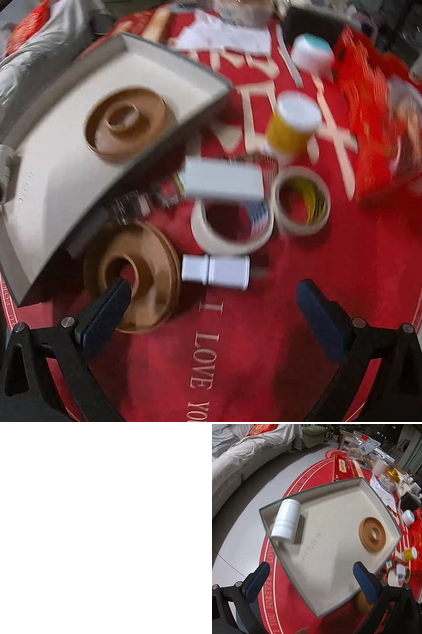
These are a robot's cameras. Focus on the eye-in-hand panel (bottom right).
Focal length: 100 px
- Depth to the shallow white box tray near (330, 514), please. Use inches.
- That's 8.4 in.
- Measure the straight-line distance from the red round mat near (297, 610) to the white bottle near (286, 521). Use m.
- Approximately 0.159 m.
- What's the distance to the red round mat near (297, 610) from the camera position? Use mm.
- Its depth is about 132 mm.
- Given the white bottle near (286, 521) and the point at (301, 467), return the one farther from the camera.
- It would be the point at (301, 467).
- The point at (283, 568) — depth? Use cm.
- It's roughly 13.5 cm from the lens.
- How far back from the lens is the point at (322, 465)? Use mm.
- I'd say 343 mm.
